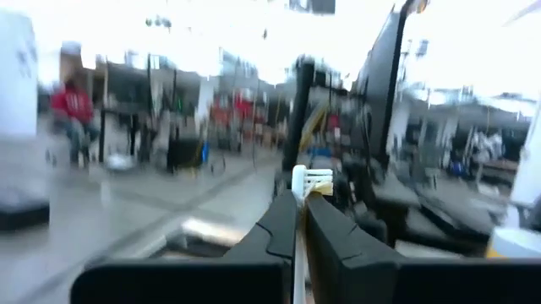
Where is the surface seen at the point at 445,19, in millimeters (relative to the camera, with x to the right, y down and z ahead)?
(2316, -1805, 3626)

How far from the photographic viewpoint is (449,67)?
4126 mm

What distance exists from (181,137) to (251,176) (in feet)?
4.679

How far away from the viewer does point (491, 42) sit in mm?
3679

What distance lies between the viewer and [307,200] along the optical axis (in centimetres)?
9.7

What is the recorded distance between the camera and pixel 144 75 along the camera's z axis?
3897 mm

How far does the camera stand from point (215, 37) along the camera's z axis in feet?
15.234

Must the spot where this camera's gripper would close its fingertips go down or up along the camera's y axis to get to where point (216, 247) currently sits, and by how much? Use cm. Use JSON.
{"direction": "down", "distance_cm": 20.0}

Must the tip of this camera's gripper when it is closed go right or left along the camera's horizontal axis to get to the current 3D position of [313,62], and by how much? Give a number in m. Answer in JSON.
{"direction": "right", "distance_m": 0.122}

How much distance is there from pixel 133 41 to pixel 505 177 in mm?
6162

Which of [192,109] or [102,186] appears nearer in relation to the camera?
[102,186]

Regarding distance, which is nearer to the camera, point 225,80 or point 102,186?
point 102,186

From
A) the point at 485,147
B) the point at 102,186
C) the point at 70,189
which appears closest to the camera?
the point at 70,189

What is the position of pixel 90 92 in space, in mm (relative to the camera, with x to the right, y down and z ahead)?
(-2696, -919, 4017)

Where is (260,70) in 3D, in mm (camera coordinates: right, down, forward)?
(-217, -1503, 4897)

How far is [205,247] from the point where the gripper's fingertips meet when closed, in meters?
0.582

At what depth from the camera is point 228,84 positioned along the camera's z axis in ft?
15.905

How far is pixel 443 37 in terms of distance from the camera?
385.5 centimetres

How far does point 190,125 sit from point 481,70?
4.690 meters

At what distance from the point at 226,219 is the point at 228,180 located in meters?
1.537

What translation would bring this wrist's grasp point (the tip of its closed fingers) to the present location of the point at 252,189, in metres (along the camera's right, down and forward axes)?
(-0.324, 0.516, 4.073)

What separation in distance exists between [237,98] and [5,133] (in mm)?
3714

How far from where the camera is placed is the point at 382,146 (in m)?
0.815

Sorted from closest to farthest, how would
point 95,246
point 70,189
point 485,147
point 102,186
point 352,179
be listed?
point 352,179 → point 95,246 → point 70,189 → point 102,186 → point 485,147

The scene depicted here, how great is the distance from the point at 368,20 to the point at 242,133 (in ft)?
8.902

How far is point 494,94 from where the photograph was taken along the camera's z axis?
4.001 metres

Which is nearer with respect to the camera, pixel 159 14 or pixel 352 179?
pixel 352 179
